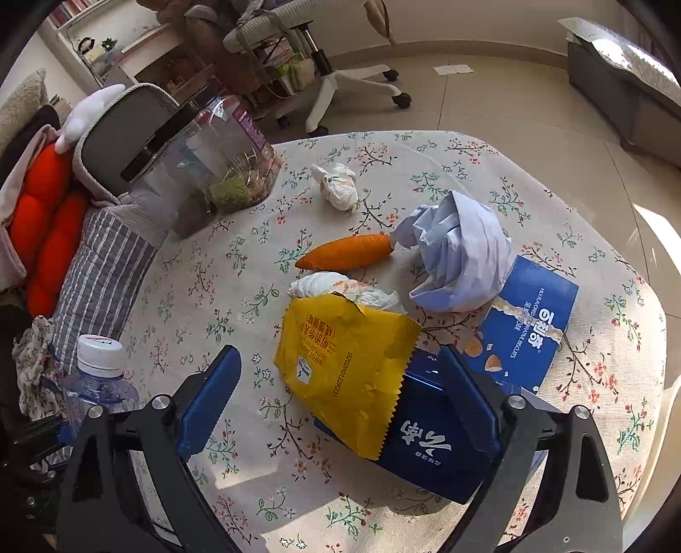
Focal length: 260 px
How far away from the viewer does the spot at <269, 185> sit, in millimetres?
322 millimetres
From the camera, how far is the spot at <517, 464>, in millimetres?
42 millimetres
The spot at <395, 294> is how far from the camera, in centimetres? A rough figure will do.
18 centimetres
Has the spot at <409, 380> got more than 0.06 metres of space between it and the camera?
yep
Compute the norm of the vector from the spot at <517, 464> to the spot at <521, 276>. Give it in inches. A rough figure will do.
5 inches
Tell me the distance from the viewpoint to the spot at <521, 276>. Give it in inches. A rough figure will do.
6 inches
